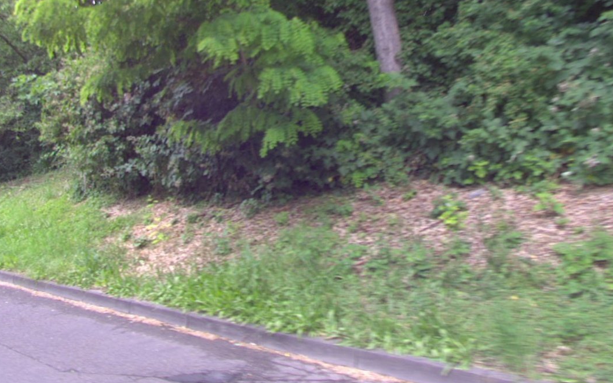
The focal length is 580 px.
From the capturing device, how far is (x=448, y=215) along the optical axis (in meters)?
6.61

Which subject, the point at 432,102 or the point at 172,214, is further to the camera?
the point at 172,214

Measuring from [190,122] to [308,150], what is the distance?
7.46ft

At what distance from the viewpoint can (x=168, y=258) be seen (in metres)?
7.83

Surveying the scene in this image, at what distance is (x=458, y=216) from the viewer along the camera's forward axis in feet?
21.2

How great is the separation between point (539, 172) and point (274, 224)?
3151 mm

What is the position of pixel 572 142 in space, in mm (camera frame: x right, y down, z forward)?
(2861, -520, 6620)

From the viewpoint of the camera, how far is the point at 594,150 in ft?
21.7

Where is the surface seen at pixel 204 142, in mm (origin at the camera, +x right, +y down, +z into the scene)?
(-1654, -770, 9186)

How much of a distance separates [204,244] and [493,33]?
4487mm

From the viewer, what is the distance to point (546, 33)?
7.13m

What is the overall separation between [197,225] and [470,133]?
4.08m

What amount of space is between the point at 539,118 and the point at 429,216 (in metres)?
1.75

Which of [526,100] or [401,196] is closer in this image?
[526,100]

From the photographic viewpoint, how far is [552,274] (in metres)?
5.28

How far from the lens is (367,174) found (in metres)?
7.86

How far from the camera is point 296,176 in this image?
814 centimetres

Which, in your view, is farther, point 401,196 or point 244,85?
point 244,85

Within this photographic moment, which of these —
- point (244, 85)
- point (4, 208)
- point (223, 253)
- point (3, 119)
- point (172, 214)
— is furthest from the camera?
point (3, 119)

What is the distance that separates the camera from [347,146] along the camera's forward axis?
26.3ft

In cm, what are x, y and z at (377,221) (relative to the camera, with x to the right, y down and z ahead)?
(83, 34, 708)

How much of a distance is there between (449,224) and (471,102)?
6.94 ft

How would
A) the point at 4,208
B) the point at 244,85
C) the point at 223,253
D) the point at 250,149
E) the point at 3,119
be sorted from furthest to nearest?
the point at 3,119 → the point at 4,208 → the point at 250,149 → the point at 244,85 → the point at 223,253
